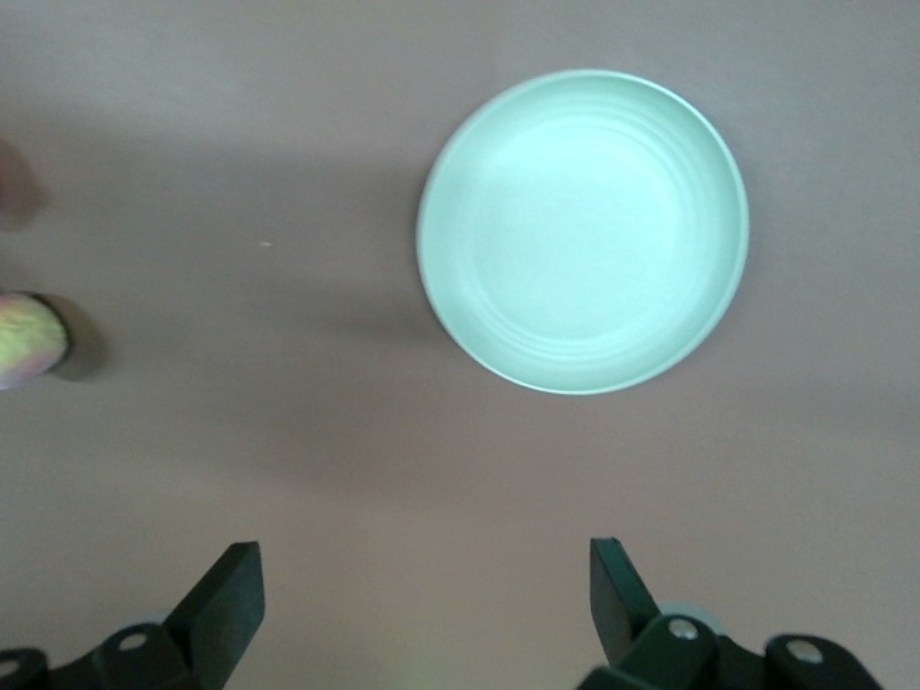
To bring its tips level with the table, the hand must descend 286 mm.
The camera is 419 mm above the table.
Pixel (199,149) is 0 mm above the table.
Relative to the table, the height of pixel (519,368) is 16 mm.
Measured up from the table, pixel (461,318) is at 16 mm.
